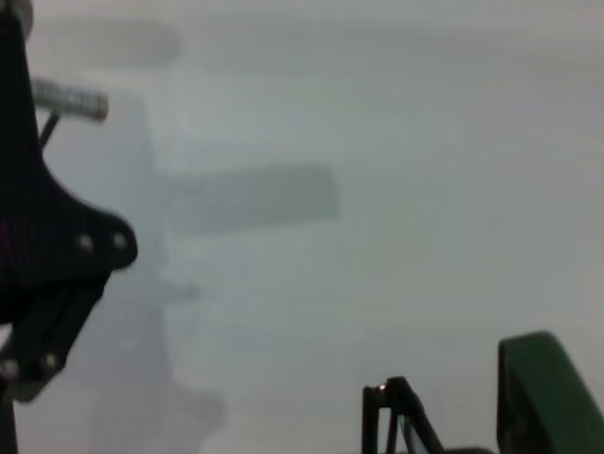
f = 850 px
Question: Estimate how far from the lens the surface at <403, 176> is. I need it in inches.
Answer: Close to 17.8 inches.

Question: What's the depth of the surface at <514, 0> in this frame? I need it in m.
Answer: Close to 0.644 metres.

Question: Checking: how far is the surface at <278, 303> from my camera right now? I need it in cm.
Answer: It's 37.0 centimetres away.

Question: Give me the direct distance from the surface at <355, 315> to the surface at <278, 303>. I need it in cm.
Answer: It comes to 3.4 centimetres.

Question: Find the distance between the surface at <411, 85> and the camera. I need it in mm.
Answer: 525 millimetres or so.

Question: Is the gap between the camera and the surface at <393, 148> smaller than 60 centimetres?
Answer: yes

